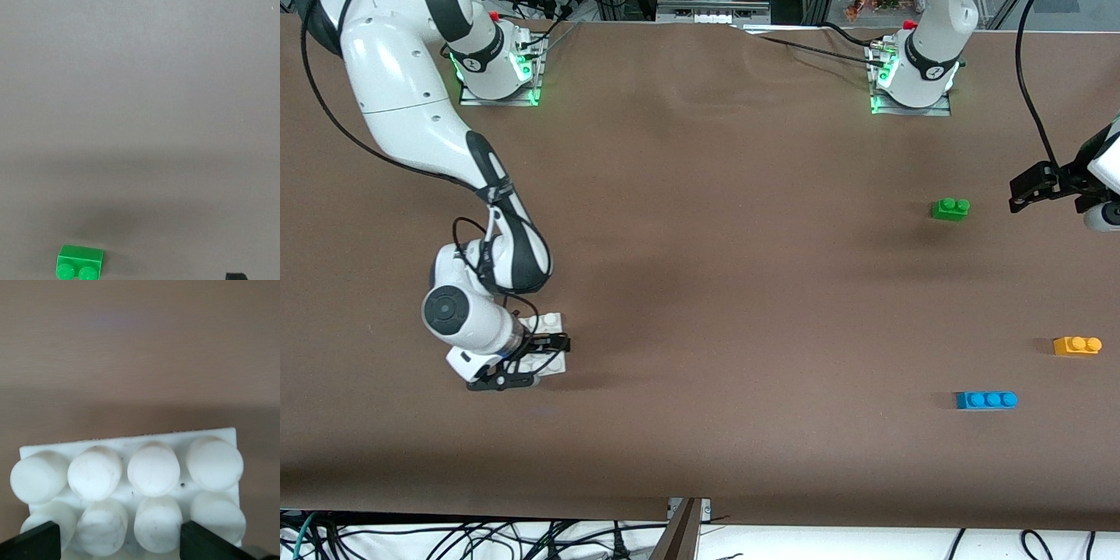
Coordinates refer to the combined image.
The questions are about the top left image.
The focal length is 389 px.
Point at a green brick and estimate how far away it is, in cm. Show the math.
Pixel: (79, 263)
Opposite edges: (56, 261), (101, 267)
Span in pixels = sqrt((101 - 56)**2 + (267 - 261)**2) = 45 px
Physical span ~ 6.4 cm
Depth = focal length * physical span / span in pixels = 389 * 6.4 / 45 = 55.3 cm
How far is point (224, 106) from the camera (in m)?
0.55
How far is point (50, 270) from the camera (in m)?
0.59
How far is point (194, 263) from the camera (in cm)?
58.6
